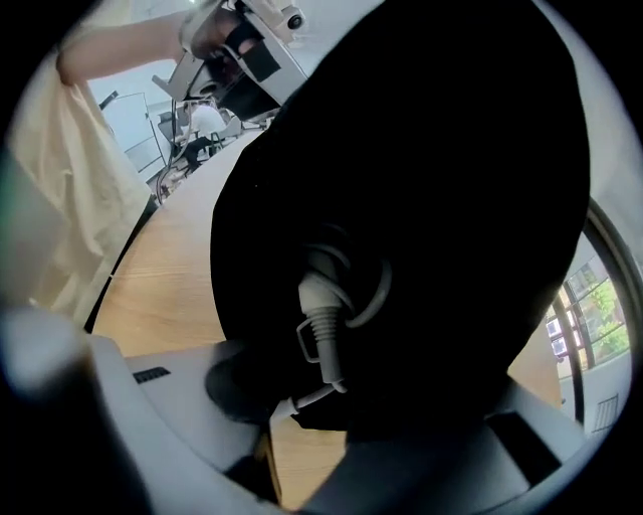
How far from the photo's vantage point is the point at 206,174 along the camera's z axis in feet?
0.925

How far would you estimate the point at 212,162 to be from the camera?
324mm

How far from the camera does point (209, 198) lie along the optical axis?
23.0cm

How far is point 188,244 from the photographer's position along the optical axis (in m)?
0.169

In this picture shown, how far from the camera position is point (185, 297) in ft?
0.417

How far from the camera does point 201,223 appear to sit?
19.4cm

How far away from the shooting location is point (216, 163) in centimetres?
32.0
